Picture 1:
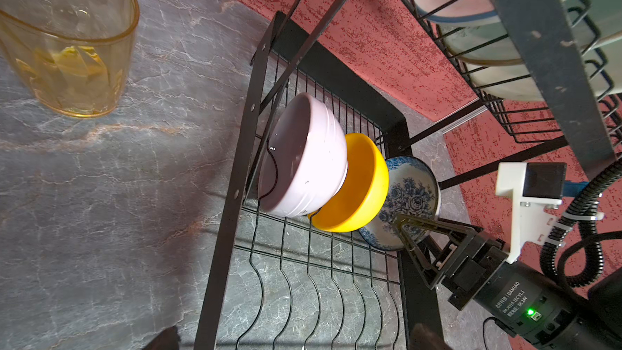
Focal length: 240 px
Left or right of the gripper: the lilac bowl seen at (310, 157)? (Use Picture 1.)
Right.
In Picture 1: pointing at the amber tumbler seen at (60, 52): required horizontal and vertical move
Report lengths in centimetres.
Left 13.6 centimetres, up 10.1 centimetres.
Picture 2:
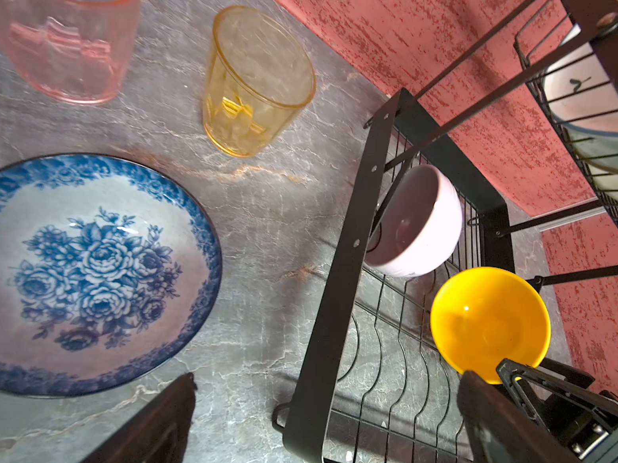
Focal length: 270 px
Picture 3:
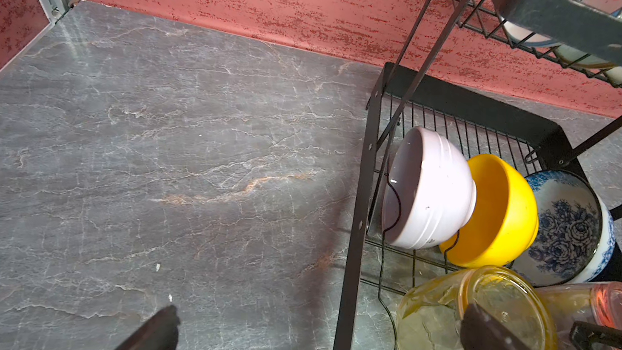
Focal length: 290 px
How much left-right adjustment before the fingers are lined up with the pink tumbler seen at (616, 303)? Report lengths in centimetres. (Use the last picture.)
Right 21.6 centimetres.
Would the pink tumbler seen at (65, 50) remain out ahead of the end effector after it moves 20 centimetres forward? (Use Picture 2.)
No.
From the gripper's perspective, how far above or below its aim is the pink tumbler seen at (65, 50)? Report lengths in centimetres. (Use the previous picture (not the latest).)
Up 10.9 centimetres.
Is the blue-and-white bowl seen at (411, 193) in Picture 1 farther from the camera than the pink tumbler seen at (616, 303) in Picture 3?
Yes.
